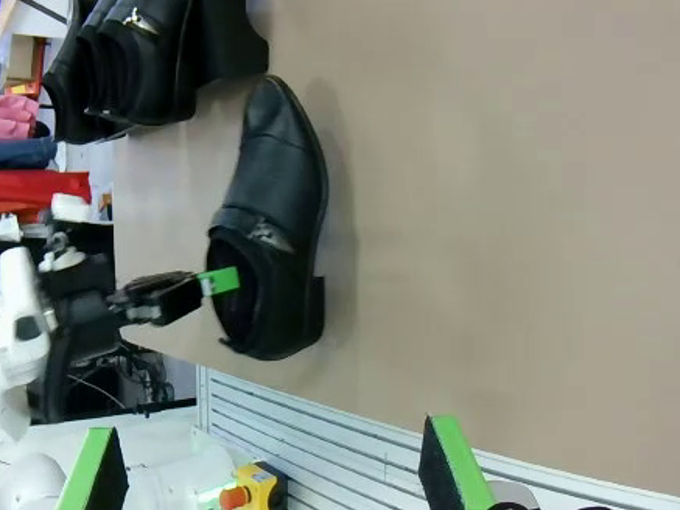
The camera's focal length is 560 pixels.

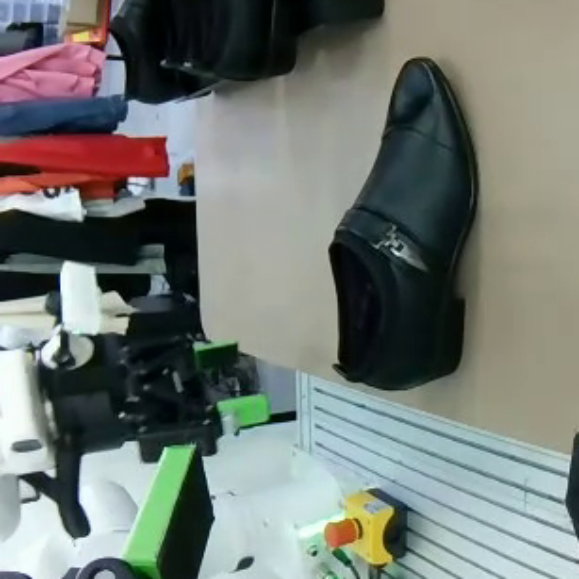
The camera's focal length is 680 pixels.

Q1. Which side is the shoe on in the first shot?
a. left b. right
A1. a

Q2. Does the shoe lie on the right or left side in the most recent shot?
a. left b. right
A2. b

